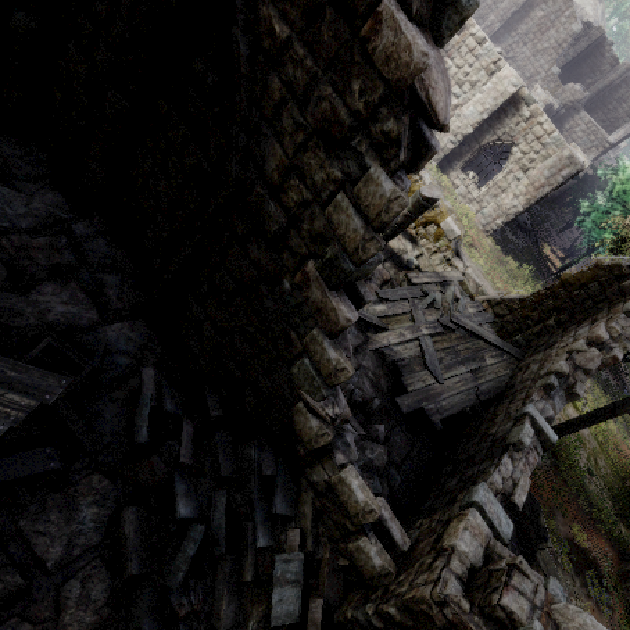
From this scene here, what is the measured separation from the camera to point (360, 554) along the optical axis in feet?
17.9

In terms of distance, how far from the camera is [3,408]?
454 cm

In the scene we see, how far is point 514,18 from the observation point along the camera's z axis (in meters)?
36.7

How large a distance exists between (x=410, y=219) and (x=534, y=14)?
122ft

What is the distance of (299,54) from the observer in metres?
4.05

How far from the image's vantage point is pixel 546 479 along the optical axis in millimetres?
14292

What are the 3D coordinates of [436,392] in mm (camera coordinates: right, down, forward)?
(2775, 1726, 9708)

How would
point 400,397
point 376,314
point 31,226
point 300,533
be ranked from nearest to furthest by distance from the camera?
point 300,533 < point 31,226 < point 400,397 < point 376,314

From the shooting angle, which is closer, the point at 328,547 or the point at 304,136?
the point at 304,136

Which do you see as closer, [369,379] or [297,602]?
[297,602]

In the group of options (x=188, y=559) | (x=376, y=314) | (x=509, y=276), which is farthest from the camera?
(x=509, y=276)

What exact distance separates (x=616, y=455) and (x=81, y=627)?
22653mm

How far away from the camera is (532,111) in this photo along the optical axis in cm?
2132

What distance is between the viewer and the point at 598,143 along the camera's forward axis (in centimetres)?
3569

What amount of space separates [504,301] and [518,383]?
363 cm

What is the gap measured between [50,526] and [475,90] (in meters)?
25.2

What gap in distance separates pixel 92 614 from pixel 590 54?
181 ft

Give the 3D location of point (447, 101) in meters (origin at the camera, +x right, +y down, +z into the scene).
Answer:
(1.21, -1.91, 3.87)

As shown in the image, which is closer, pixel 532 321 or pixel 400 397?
pixel 400 397

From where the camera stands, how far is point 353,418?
7757 millimetres

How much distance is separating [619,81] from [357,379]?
49.0 m

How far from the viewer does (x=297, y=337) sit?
5241 mm

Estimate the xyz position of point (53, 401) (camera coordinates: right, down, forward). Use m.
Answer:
(-2.62, 0.88, 4.84)
